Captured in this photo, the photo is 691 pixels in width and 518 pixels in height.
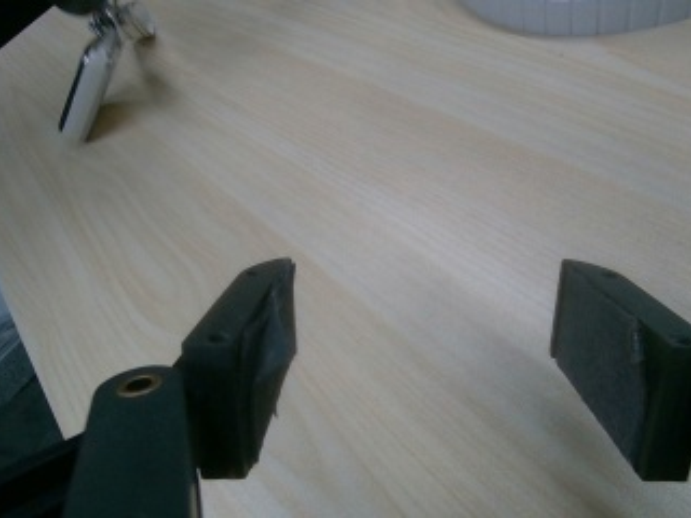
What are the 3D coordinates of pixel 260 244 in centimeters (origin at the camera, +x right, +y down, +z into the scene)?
(-3.4, -0.6, 19.5)

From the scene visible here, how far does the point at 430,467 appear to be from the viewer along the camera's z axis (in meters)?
0.13

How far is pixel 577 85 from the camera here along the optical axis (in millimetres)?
172

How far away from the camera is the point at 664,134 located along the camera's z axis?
14.9 centimetres

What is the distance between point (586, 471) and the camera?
0.12 metres

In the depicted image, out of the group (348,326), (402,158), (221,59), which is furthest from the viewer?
(221,59)

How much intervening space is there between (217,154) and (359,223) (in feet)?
0.31

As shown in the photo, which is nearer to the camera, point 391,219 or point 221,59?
point 391,219

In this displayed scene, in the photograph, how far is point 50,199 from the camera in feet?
0.89

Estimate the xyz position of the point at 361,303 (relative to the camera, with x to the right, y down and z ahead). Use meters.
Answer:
(0.006, 0.015, 0.164)

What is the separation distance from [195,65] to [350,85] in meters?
0.11

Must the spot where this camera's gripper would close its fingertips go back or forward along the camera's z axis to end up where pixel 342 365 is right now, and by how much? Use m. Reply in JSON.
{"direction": "forward", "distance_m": 0.045}

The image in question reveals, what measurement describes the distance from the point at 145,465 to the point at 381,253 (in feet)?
0.41

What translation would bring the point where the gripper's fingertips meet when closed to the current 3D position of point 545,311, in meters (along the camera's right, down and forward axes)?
(0.043, 0.010, 0.027)

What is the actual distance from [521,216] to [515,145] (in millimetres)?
32

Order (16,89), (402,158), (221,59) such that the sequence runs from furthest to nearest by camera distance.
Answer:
(16,89)
(221,59)
(402,158)

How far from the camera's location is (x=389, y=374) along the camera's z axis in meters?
0.15

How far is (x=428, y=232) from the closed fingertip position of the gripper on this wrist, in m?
0.06

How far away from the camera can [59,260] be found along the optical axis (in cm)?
24.2

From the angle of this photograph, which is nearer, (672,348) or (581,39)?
(672,348)

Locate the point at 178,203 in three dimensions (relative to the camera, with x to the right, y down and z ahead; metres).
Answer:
(-0.078, -0.026, 0.227)

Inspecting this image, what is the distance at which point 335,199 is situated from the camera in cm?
19.1

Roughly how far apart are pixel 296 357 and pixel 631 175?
0.13 metres

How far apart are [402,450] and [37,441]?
266 mm

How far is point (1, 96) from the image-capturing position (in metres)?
0.37

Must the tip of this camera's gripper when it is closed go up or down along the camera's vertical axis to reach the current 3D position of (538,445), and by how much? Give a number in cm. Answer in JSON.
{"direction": "down", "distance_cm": 4.4}

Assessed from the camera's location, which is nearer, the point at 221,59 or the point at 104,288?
the point at 104,288
